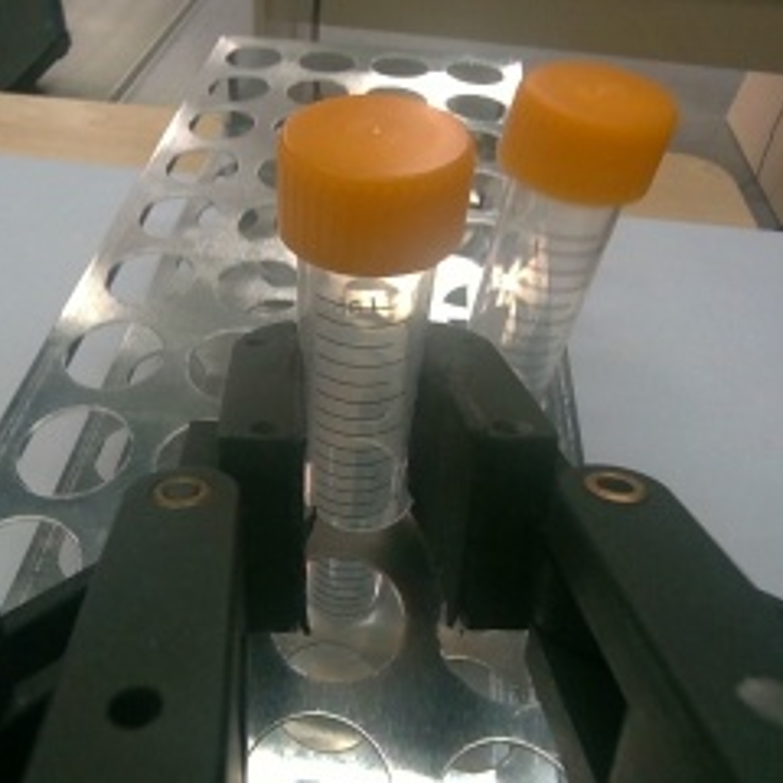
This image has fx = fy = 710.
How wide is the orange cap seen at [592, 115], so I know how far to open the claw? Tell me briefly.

It's about 2.0 centimetres across.

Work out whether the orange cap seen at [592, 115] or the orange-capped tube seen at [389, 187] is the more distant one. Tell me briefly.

The orange cap lies farther out.

